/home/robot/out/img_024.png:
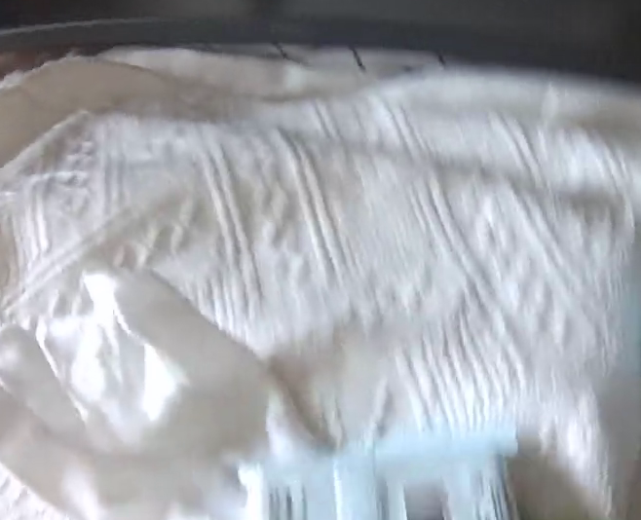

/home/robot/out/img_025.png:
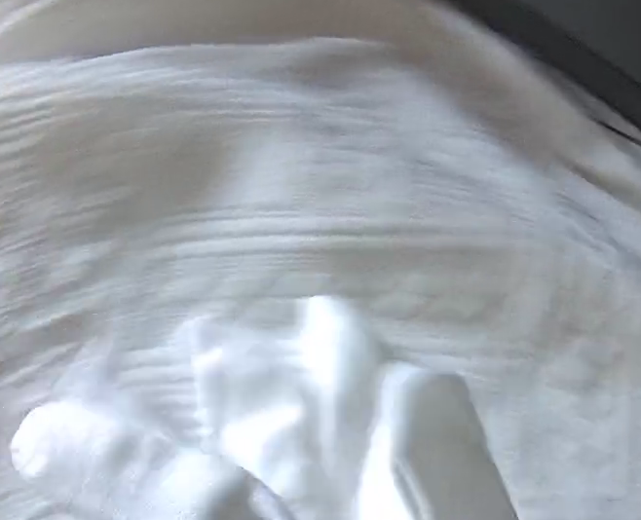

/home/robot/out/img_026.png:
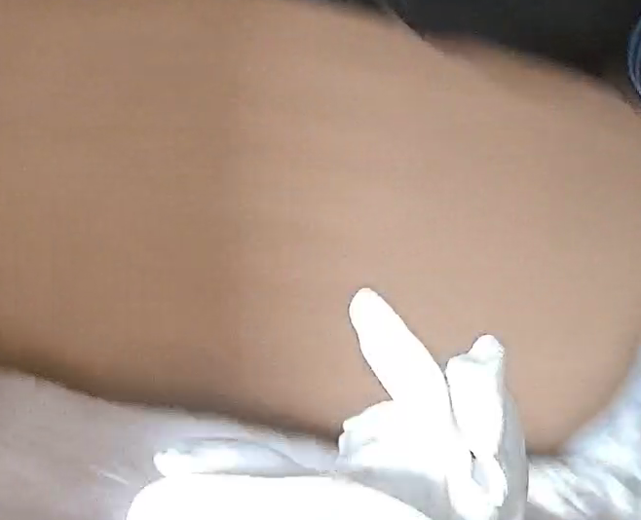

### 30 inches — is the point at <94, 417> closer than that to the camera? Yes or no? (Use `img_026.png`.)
Yes.

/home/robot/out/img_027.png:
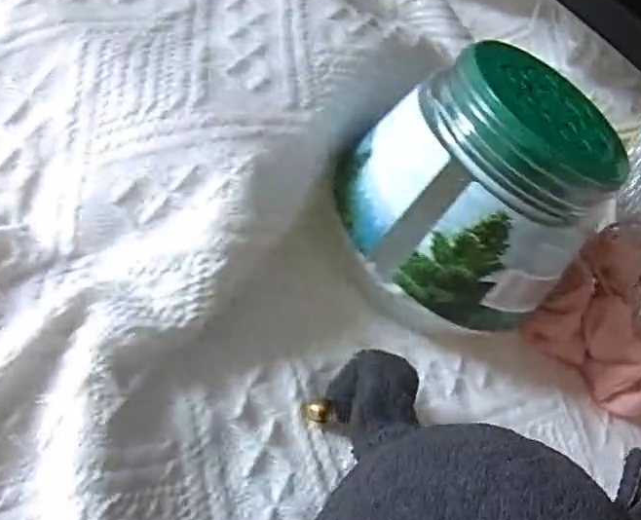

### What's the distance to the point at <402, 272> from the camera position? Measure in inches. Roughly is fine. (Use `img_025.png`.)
I'd estimate 8 inches.

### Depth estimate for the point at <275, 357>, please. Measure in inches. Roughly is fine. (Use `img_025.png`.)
Around 7 inches.

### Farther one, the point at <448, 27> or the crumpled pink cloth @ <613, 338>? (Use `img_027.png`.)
The point at <448, 27> is the farther one.

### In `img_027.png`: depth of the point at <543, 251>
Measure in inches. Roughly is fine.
Around 8 inches.

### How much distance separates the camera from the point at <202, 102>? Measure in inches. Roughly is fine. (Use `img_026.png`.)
I'd estimate 12 inches.

